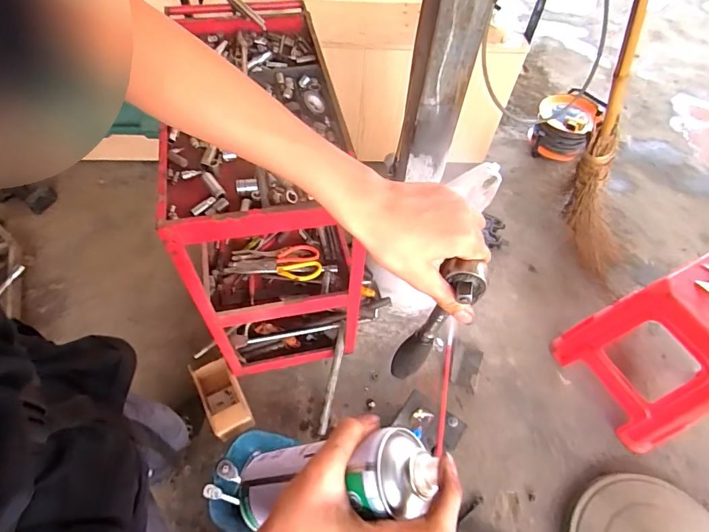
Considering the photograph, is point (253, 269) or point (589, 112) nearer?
point (253, 269)

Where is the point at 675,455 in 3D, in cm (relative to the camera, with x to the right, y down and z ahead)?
(101.3, 59.8, 135.4)

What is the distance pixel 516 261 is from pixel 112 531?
156.4cm

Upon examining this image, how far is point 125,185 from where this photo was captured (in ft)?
5.88

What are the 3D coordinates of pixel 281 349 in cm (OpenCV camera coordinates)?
(-22.1, 25.3, 130.4)

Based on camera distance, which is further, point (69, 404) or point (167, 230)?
point (167, 230)

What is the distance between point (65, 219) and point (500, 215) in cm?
169.8

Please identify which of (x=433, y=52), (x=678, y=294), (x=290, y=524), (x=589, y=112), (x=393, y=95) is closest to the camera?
(x=290, y=524)

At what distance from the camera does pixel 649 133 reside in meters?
2.18

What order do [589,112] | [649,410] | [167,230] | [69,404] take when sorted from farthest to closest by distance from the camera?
1. [589,112]
2. [649,410]
3. [167,230]
4. [69,404]

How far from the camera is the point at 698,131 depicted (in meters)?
2.18

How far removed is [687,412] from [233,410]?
122.4 cm

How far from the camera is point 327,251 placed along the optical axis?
113.5 centimetres

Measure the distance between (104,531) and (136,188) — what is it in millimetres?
1690

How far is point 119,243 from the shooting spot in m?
1.62

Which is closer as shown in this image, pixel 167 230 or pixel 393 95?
pixel 167 230

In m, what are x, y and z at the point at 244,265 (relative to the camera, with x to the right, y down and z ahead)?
(-0.279, -0.001, 1.093)

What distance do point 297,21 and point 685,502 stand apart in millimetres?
1670

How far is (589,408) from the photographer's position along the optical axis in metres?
1.37

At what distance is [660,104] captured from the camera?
228.3 cm

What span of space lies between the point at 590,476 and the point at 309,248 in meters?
1.06

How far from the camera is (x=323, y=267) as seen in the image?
1.10 metres

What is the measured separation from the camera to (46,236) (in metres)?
1.57
